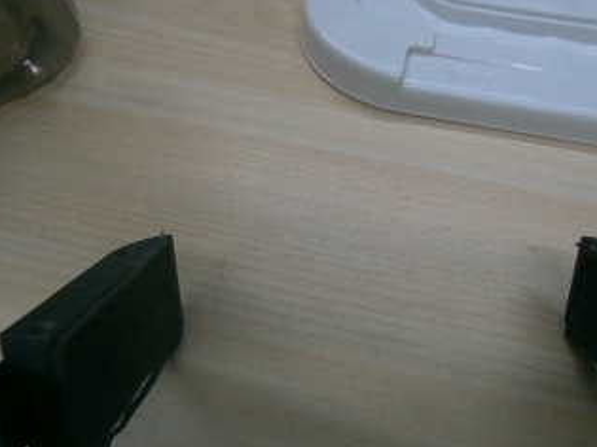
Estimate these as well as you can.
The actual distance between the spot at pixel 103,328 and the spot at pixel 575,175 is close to 121 mm.
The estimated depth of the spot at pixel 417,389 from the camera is 89 mm.
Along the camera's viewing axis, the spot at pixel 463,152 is 116 mm out.
